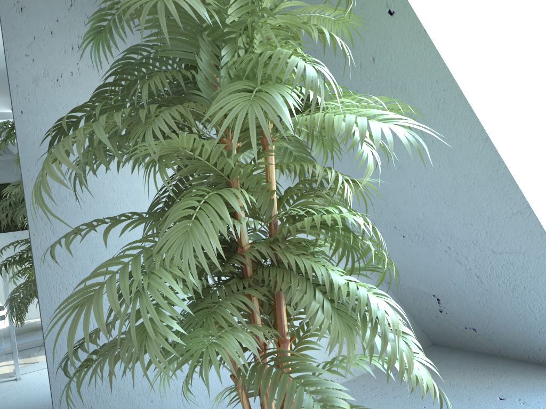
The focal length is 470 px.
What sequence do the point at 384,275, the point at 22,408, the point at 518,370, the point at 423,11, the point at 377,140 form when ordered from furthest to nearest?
the point at 518,370
the point at 22,408
the point at 423,11
the point at 384,275
the point at 377,140

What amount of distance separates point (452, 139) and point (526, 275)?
765 mm

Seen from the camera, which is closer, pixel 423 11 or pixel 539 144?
pixel 423 11

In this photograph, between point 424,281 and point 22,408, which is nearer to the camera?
point 22,408

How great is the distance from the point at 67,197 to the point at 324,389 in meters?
1.42

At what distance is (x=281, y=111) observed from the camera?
2.55 feet

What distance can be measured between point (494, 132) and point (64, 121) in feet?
4.67

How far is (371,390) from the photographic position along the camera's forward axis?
8.15 feet

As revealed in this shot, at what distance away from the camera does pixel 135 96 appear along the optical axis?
103 centimetres

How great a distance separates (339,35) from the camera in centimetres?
141

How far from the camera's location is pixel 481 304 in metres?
2.44

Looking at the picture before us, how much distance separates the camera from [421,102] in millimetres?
1761

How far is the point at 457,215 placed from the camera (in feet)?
6.82

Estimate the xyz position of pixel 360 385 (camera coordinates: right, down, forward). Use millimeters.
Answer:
(478, 986, 2576)

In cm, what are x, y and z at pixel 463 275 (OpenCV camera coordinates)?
(95, 35, 236)

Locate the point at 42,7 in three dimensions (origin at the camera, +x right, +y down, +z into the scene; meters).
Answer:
(-0.96, -0.82, 1.96)

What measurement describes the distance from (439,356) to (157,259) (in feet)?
8.03

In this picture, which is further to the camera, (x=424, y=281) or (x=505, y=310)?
(x=424, y=281)

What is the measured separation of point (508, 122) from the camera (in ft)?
5.78

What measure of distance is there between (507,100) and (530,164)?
0.26 metres

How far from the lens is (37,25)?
6.38 ft

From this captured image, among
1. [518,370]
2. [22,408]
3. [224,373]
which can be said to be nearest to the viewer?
[22,408]

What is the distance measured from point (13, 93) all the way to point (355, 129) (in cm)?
151
